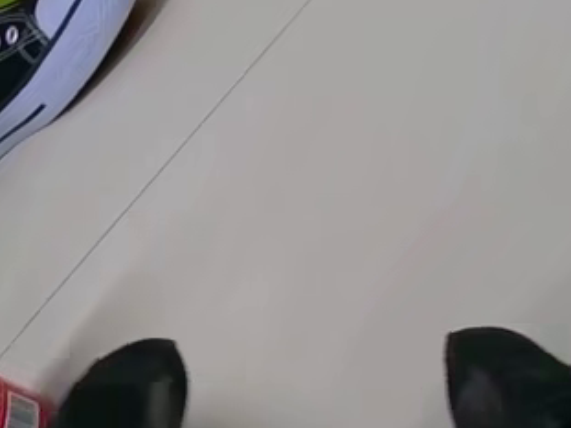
### Less than 12 inches between the lens and the surface at (21,125)?
A) Yes B) No
B

### What's the distance from my viewpoint to the surface at (259,92)?
A) 6 inches B) 11 inches
B

### How far away does the surface at (197,37) sit from the point where this was shot?
A) 15 inches B) 7 inches
A

### Report the depth value at the surface at (221,186).
A) 31 inches B) 18 inches C) 6 inches D) 11 inches
D

### How far away from the viewer does the surface at (57,30) sit?
A) 36 inches B) 16 inches C) 79 inches
B

### Quick one: depth of the surface at (351,92)?
A) 2 inches B) 10 inches C) 5 inches D) 3 inches
B

### How far apart are the surface at (259,92) and the surface at (120,28) in real space, point to point?
A) 24 inches B) 12 inches C) 45 inches D) 6 inches
D

